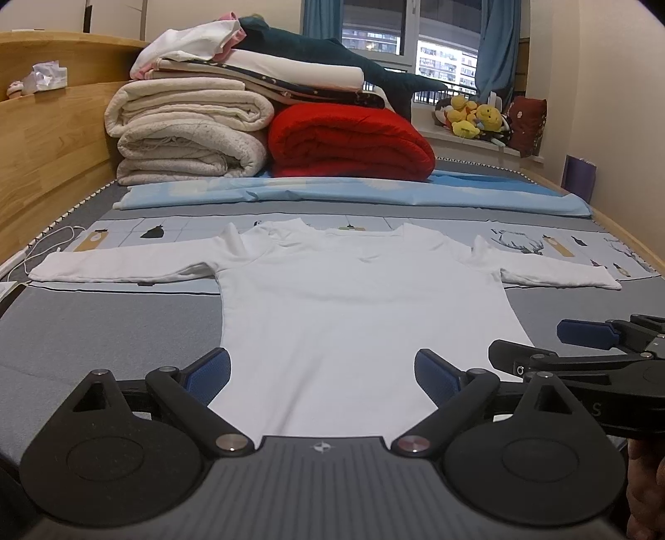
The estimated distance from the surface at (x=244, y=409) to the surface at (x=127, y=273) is 36.0 centimeters.
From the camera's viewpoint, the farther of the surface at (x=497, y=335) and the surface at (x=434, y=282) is the surface at (x=434, y=282).
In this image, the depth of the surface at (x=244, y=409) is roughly 29.2 centimeters.
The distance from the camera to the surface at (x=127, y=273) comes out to 47.9 centimeters.
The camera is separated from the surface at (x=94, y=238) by 58.3 centimeters.
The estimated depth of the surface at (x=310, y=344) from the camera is 38.0 centimeters.
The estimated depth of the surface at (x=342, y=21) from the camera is 153.1 centimeters.
